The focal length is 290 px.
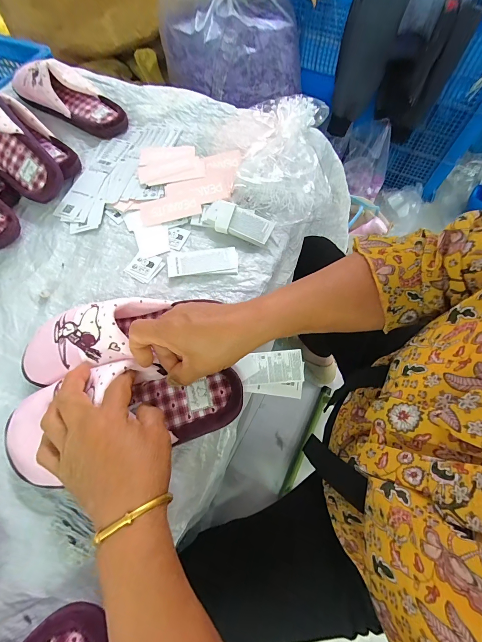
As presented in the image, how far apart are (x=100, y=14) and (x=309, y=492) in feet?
4.51

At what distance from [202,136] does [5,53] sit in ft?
1.83

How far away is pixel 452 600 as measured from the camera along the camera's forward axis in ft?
0.54

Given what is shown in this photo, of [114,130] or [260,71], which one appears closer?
[114,130]

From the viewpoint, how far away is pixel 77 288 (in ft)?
1.35

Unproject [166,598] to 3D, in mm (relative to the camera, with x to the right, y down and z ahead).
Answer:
(-48, 180, 191)

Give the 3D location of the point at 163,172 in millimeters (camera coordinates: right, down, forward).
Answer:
(-128, -247, 490)

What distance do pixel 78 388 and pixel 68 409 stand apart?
0.02 metres

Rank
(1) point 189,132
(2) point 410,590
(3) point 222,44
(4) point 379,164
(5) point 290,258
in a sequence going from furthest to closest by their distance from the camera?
(4) point 379,164, (3) point 222,44, (1) point 189,132, (5) point 290,258, (2) point 410,590

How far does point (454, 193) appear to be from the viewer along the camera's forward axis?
117.4 centimetres

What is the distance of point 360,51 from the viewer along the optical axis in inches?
37.08

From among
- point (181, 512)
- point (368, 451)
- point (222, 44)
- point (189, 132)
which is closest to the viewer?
point (368, 451)

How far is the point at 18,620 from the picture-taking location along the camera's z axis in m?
0.26

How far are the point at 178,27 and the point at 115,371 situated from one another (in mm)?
957

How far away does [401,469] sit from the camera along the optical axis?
0.23m

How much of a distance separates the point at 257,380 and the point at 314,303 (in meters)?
0.13

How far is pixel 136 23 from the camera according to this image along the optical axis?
89.1 centimetres

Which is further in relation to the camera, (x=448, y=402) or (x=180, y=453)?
(x=180, y=453)

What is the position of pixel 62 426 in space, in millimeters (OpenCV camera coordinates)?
(-156, 92, 258)

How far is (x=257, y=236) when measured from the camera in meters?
0.43

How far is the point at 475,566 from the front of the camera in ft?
0.50

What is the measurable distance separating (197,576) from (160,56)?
137.1 centimetres

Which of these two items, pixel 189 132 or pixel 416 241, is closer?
pixel 416 241
